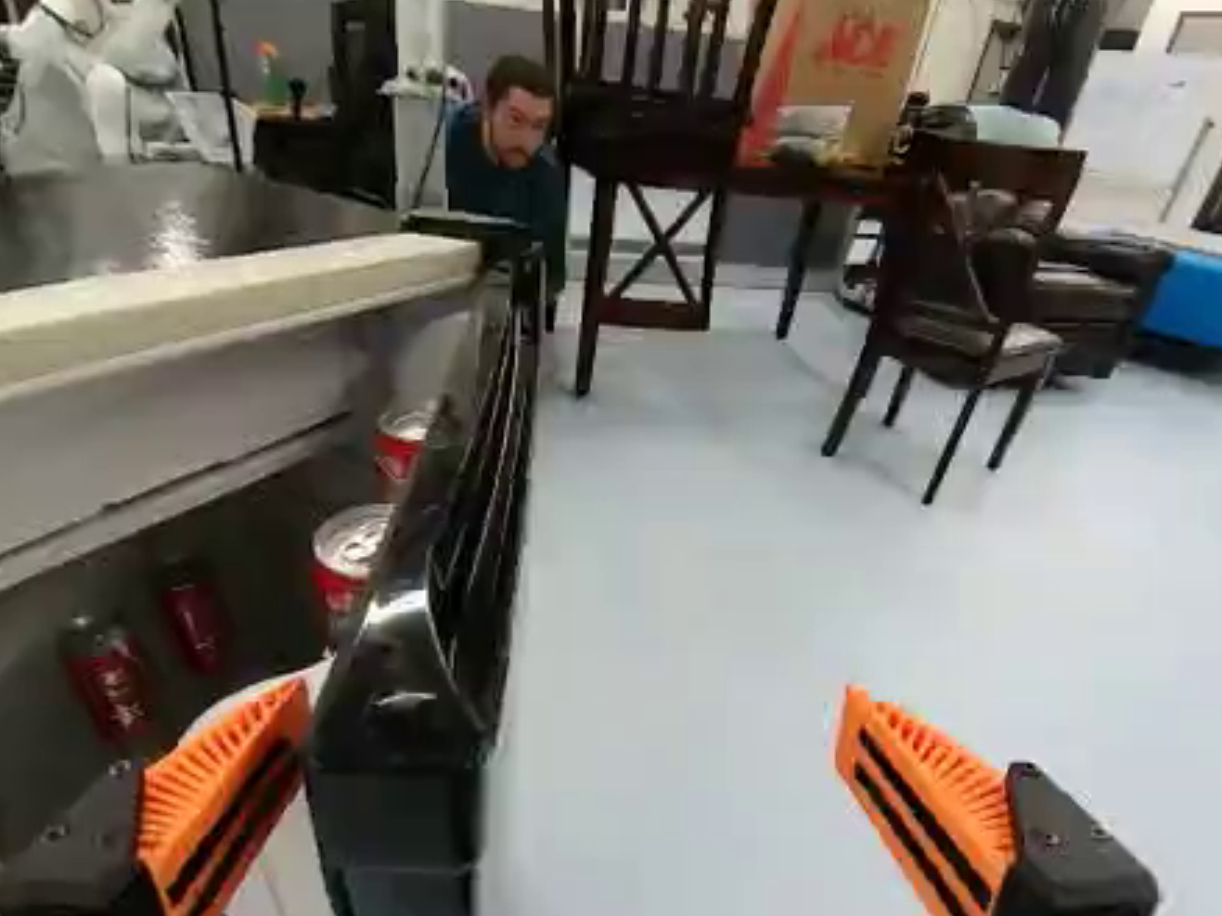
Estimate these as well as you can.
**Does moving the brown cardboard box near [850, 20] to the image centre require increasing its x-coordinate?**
No.

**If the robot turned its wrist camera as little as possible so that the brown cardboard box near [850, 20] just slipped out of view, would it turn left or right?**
Left.

